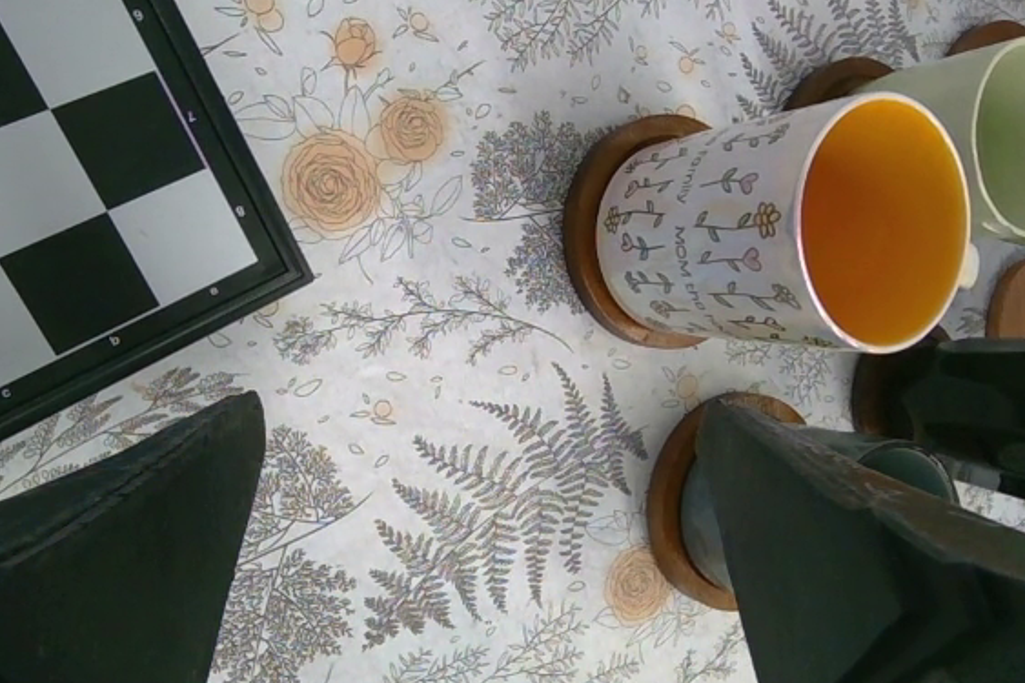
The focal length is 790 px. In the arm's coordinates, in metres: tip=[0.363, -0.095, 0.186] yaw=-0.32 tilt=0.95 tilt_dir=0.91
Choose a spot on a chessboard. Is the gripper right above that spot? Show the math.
Chessboard: pixel (0, 217)
Going straight down, the gripper lands at: (298, 372)
Offset right in the image ≈ -0.097 m
Offset up in the image ≈ 0.052 m
Image right, in the arm's axes = (cos(yaw), sin(yaw)) = (cos(-0.32), sin(-0.32)) = (0.949, -0.315)
Image up, in the arm's axes = (-sin(yaw), cos(yaw)) = (0.315, 0.949)
Move = offset right × image right + offset up × image up = -0.097 × (0.949, -0.315) + 0.052 × (0.315, 0.949) = (-0.076, 0.080) m
Target = tip + move = (0.363, -0.095) + (-0.076, 0.080) = (0.287, -0.015) m
Length of the move = √((-0.076)² + 0.080²) = 0.110 m
Lined up (within 0.02 m)? 0.110 ≥ 0.02, so no
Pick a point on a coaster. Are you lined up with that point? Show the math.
Coaster: pixel (638, 135)
Going straight down, the gripper lands at: (298, 372)
Offset right in the image ≈ 0.148 m
Offset up in the image ≈ 0.105 m
Image right, in the arm's axes = (cos(yaw), sin(yaw)) = (cos(-0.32), sin(-0.32)) = (0.949, -0.315)
Image up, in the arm's axes = (-sin(yaw), cos(yaw)) = (0.315, 0.949)
Move = offset right × image right + offset up × image up = 0.148 × (0.949, -0.315) + 0.105 × (0.315, 0.949) = (0.174, 0.053) m
Target = tip + move = (0.363, -0.095) + (0.174, 0.053) = (0.537, -0.042) m
Length of the move = √(0.174² + 0.053²) = 0.182 m
Lined up (within 0.02 m)? 0.182 ≥ 0.02, so no
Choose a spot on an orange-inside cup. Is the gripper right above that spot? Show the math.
Orange-inside cup: pixel (885, 193)
Going straight down, the gripper lands at: (298, 372)
Offset right in the image ≈ 0.197 m
Offset up in the image ≈ 0.070 m
Image right, in the arm's axes = (cos(yaw), sin(yaw)) = (cos(-0.32), sin(-0.32)) = (0.949, -0.315)
Image up, in the arm's axes = (-sin(yaw), cos(yaw)) = (0.315, 0.949)
Move = offset right × image right + offset up × image up = 0.197 × (0.949, -0.315) + 0.070 × (0.315, 0.949) = (0.209, 0.004) m
Target = tip + move = (0.363, -0.095) + (0.209, 0.004) = (0.572, -0.091) m
Length of the move = √(0.209² + 0.004²) = 0.209 m
Lined up (within 0.02 m)? 0.209 ≥ 0.02, so no
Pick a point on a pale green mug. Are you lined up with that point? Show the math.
Pale green mug: pixel (1020, 84)
Going straight down, the gripper lands at: (298, 372)
Offset right in the image ≈ 0.312 m
Offset up in the image ≈ 0.132 m
Image right, in the arm's axes = (cos(yaw), sin(yaw)) = (cos(-0.32), sin(-0.32)) = (0.949, -0.315)
Image up, in the arm's axes = (-sin(yaw), cos(yaw)) = (0.315, 0.949)
Move = offset right × image right + offset up × image up = 0.312 × (0.949, -0.315) + 0.132 × (0.315, 0.949) = (0.338, 0.027) m
Target = tip + move = (0.363, -0.095) + (0.338, 0.027) = (0.701, -0.068) m
Length of the move = √(0.338² + 0.027²) = 0.339 m
Lined up (within 0.02 m)? 0.339 ≥ 0.02, so no
